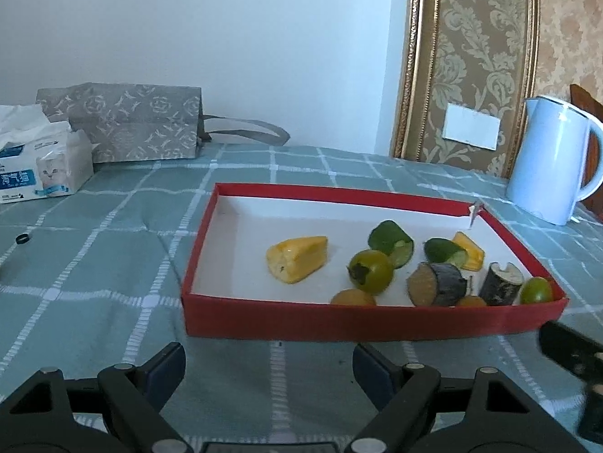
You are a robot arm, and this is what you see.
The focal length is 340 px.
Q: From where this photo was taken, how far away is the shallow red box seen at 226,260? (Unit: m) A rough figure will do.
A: Around 0.28m.
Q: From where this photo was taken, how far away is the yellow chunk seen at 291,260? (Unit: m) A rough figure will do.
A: Around 0.24m.
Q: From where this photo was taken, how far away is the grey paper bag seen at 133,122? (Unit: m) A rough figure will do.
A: Around 0.47m.
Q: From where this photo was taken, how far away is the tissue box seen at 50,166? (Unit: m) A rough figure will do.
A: Around 0.35m.
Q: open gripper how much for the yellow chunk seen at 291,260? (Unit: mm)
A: Around 32mm.
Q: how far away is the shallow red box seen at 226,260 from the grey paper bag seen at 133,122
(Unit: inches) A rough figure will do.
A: Around 13in.
